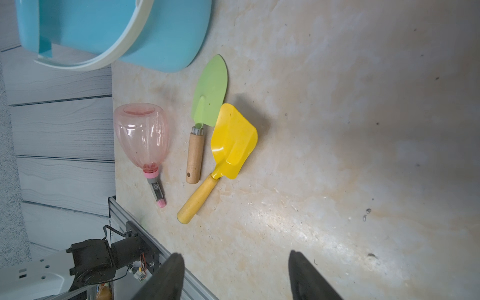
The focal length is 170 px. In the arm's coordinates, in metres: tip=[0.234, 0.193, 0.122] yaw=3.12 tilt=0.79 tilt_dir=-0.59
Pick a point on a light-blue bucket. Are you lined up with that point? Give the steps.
Light-blue bucket: at (150, 33)
Where the gripper would land, going straight down: (304, 205)
Error right in the picture ~ -0.149 m
Error up in the picture ~ 0.177 m
Picture right, in the arm's axes = (cos(yaw), sin(yaw)) = (cos(3.12), sin(3.12)) = (-1.000, 0.022)
Picture up, in the arm's axes = (-sin(yaw), cos(yaw)) = (-0.022, -1.000)
Move = error right * picture right + error up * picture up = -0.149 * (-1.000, 0.022) + 0.177 * (-0.022, -1.000) = (0.145, -0.180) m
Goal = tip + move = (0.234, 0.193) + (0.145, -0.180) = (0.379, 0.013) m
Distance to move = sqrt(0.145**2 + (-0.180)**2) = 0.231 m
Lined up (within 0.02 m)? 0.231 >= 0.02, so no
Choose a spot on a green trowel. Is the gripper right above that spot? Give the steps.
Green trowel: at (210, 90)
Where the gripper would land, going straight down: (304, 205)
Error right in the picture ~ -0.136 m
Error up in the picture ~ 0.134 m
Picture right, in the arm's axes = (cos(yaw), sin(yaw)) = (cos(3.12), sin(3.12)) = (-1.000, 0.022)
Picture up, in the arm's axes = (-sin(yaw), cos(yaw)) = (-0.022, -1.000)
Move = error right * picture right + error up * picture up = -0.136 * (-1.000, 0.022) + 0.134 * (-0.022, -1.000) = (0.133, -0.137) m
Goal = tip + move = (0.234, 0.193) + (0.133, -0.137) = (0.367, 0.056) m
Distance to move = sqrt(0.133**2 + (-0.137)**2) = 0.191 m
Lined up (within 0.02 m)? 0.191 >= 0.02, so no
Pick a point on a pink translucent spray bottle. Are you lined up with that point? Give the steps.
Pink translucent spray bottle: at (140, 125)
Where the gripper would land, going straight down: (304, 205)
Error right in the picture ~ -0.246 m
Error up in the picture ~ 0.088 m
Picture right, in the arm's axes = (cos(yaw), sin(yaw)) = (cos(3.12), sin(3.12)) = (-1.000, 0.022)
Picture up, in the arm's axes = (-sin(yaw), cos(yaw)) = (-0.022, -1.000)
Move = error right * picture right + error up * picture up = -0.246 * (-1.000, 0.022) + 0.088 * (-0.022, -1.000) = (0.244, -0.093) m
Goal = tip + move = (0.234, 0.193) + (0.244, -0.093) = (0.478, 0.100) m
Distance to move = sqrt(0.244**2 + (-0.093)**2) = 0.261 m
Lined up (within 0.02 m)? 0.261 >= 0.02, so no
